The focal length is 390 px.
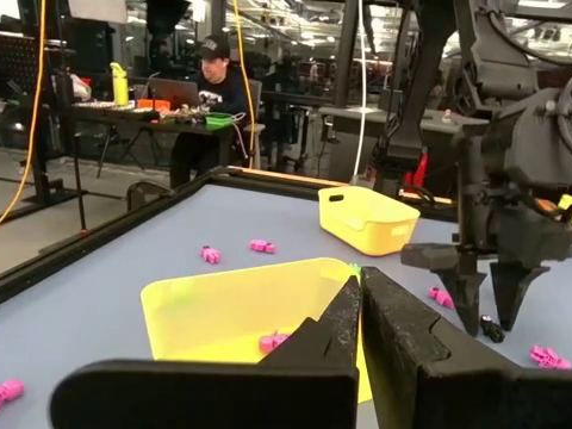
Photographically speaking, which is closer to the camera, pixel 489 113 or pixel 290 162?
pixel 489 113

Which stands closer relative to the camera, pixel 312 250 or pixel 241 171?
pixel 312 250

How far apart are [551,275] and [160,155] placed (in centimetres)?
344.4

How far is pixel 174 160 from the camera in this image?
234.6cm

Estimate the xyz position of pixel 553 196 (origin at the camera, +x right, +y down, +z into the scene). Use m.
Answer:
(0.229, -0.016, 0.313)

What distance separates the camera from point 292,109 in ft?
12.093

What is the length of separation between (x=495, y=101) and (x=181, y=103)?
2.149 m

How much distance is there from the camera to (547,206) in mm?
314

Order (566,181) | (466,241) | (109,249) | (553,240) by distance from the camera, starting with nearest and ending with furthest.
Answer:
1. (566,181)
2. (553,240)
3. (466,241)
4. (109,249)

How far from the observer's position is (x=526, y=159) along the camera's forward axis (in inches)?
11.35

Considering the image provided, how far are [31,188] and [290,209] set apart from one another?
311.2 centimetres

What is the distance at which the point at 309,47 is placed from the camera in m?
3.556

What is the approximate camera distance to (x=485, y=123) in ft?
1.153

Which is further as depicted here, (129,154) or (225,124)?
(129,154)

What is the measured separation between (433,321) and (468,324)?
1.191ft

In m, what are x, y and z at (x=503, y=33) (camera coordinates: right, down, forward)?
(0.232, -0.193, 0.395)

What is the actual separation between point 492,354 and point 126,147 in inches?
152.08

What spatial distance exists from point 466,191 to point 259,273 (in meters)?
0.217

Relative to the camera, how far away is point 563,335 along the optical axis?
0.395 metres

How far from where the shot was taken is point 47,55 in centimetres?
202.2

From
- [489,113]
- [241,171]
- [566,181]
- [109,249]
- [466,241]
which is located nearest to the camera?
[566,181]

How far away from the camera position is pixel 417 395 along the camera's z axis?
0.058m

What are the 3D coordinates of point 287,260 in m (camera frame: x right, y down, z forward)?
(0.003, 0.061, 0.516)
